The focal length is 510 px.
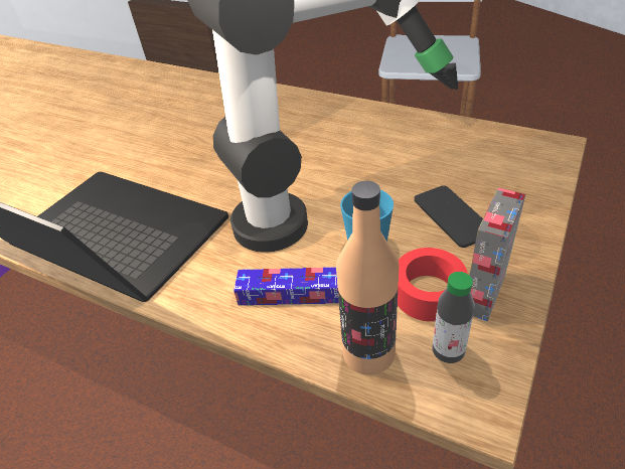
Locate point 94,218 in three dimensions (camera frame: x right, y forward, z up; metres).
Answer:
(-0.422, 1.003, 0.030)

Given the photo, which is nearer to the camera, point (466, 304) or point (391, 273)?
point (391, 273)

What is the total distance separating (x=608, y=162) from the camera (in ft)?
7.774

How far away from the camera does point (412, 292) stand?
75.3cm

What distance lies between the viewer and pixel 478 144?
1.100m

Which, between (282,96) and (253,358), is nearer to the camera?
(253,358)

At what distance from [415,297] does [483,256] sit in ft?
0.397

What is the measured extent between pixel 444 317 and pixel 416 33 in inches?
22.01

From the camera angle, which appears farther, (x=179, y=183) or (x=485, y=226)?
(x=179, y=183)

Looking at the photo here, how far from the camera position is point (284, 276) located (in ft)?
2.668

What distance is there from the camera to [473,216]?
3.018 feet

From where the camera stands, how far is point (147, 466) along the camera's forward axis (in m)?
1.513

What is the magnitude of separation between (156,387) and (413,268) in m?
1.207

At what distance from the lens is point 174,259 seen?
35.51 inches

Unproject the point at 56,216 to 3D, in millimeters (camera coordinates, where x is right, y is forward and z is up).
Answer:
(-500, 1019, 34)

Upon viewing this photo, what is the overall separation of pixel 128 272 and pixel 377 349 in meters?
0.465

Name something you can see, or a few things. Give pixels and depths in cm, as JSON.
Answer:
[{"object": "phone", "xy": [451, 214], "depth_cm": 92.9}, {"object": "box", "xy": [494, 249], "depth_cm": 66.3}, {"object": "bottle", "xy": [454, 319], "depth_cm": 64.7}]

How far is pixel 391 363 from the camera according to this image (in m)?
0.719
